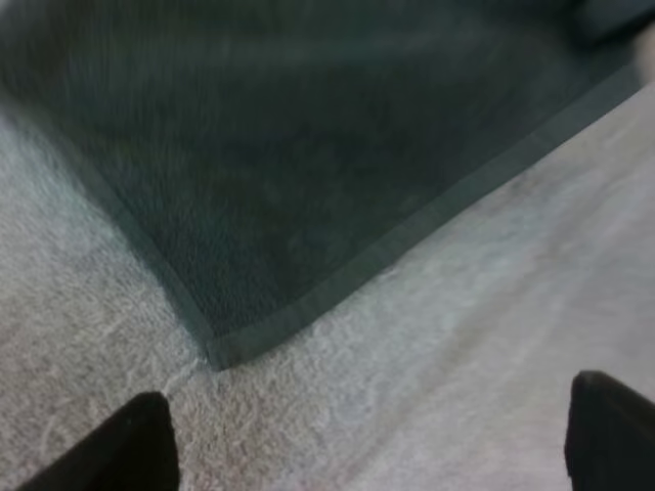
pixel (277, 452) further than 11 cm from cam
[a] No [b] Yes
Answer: b
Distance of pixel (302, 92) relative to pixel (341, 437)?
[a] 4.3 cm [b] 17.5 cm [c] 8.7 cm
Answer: b
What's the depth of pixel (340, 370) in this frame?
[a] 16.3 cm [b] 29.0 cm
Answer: b
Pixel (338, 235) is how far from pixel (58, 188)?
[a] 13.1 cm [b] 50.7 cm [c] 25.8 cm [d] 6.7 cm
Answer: a
